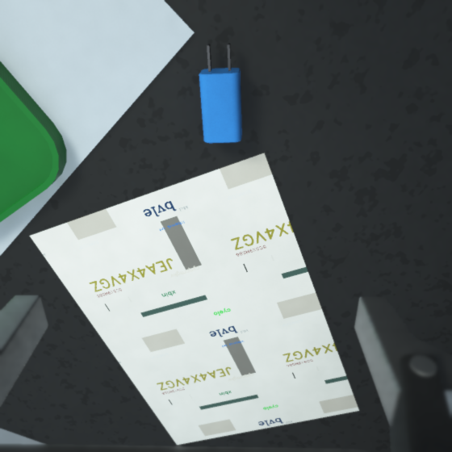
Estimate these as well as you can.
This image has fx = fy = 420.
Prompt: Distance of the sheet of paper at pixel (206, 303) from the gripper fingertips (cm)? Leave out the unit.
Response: 27.7

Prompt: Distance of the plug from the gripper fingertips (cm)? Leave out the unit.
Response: 19.0

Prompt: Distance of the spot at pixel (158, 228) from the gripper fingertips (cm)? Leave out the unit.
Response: 24.3

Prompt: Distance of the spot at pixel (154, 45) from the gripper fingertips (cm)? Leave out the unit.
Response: 22.2

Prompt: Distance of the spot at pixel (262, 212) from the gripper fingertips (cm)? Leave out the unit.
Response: 22.9

